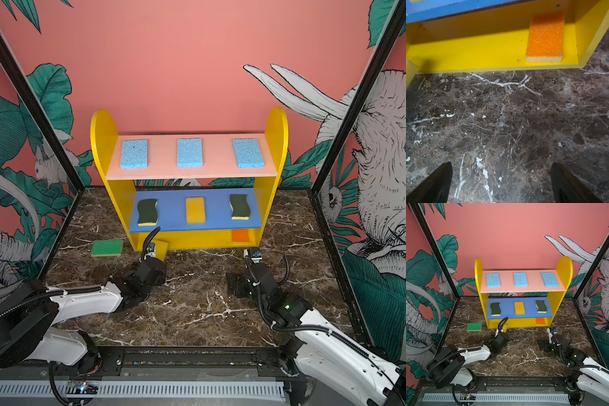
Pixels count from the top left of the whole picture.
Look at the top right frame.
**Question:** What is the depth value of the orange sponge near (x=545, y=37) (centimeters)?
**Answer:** 23.6

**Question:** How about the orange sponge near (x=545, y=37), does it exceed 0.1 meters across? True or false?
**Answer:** false

